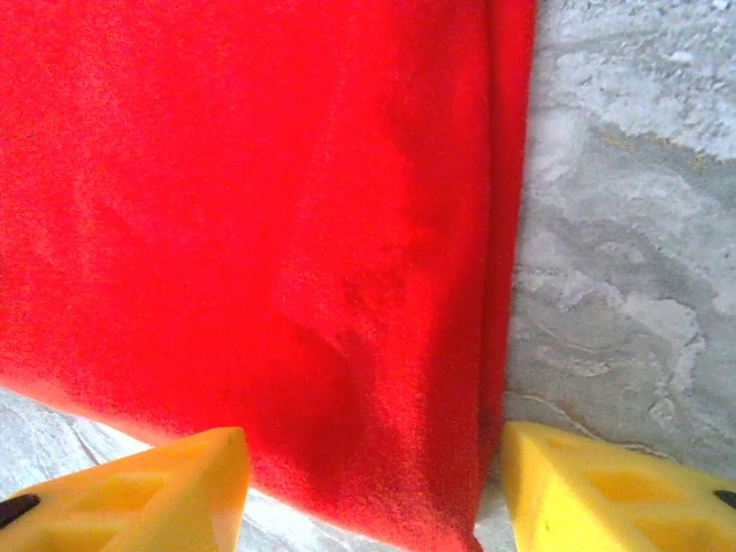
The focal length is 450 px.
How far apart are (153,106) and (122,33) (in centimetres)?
2.6

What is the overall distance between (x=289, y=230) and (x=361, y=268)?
25mm

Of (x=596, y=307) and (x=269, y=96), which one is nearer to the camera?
(x=596, y=307)

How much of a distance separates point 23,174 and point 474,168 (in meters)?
0.166

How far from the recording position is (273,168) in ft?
0.390

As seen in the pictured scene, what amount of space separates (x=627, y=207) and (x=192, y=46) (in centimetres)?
12.0

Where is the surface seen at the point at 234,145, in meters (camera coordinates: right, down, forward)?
(-0.038, -0.036, 0.124)

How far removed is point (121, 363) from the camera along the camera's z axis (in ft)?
0.467

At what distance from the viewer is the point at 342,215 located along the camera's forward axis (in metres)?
0.107

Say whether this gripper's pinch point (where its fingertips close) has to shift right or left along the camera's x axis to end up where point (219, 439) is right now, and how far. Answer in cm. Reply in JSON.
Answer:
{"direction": "left", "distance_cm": 2.9}

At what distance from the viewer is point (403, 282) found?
0.101 meters

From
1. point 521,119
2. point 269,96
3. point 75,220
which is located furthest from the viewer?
point 75,220

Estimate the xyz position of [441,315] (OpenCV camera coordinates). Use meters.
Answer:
(0.015, 0.008, 0.097)

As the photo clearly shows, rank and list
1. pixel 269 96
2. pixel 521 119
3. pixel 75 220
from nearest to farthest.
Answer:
pixel 521 119, pixel 269 96, pixel 75 220

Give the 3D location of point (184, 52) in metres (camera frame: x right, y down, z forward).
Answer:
(-0.053, -0.065, 0.128)

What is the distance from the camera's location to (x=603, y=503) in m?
0.061

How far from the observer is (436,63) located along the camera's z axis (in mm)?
94

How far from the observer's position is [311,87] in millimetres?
112

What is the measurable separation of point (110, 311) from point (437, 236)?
11.3cm

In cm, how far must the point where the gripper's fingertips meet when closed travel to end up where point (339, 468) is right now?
2.0

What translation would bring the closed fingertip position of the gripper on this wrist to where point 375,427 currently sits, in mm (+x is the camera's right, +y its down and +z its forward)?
(0, 0, 11)

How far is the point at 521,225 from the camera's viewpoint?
0.093 meters

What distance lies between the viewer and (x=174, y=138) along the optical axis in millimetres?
133

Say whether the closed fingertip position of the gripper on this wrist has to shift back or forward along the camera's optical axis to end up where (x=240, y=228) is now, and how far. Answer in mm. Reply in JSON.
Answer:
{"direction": "forward", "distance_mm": 31}

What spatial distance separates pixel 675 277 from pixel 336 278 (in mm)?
69

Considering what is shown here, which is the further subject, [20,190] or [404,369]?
[20,190]
